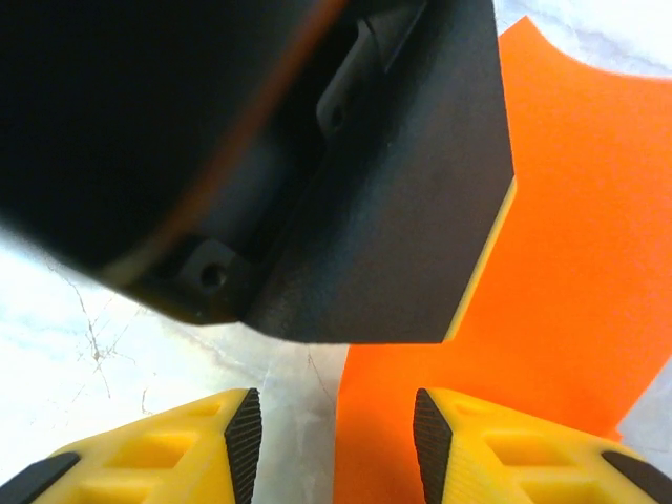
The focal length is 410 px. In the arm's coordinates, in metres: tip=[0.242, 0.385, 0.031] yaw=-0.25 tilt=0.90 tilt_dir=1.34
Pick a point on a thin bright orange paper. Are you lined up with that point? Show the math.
Thin bright orange paper: at (563, 340)
Going straight down, the gripper lands at: (339, 415)
Offset right in the picture ≈ 0.064 m
Offset up in the picture ≈ 0.019 m
Picture right, in the arm's axes = (cos(yaw), sin(yaw)) = (cos(-0.25), sin(-0.25)) = (0.969, -0.247)
Picture up, in the arm's axes = (-sin(yaw), cos(yaw)) = (0.247, 0.969)
Move = offset right × picture right + offset up × picture up = 0.064 × (0.969, -0.247) + 0.019 × (0.247, 0.969) = (0.067, 0.003) m
Goal = tip + move = (0.242, 0.385) + (0.067, 0.003) = (0.309, 0.388) m
Distance to move = √(0.067² + 0.003²) = 0.067 m
Lined up (within 0.02 m)? 0.067 ≥ 0.02, so no
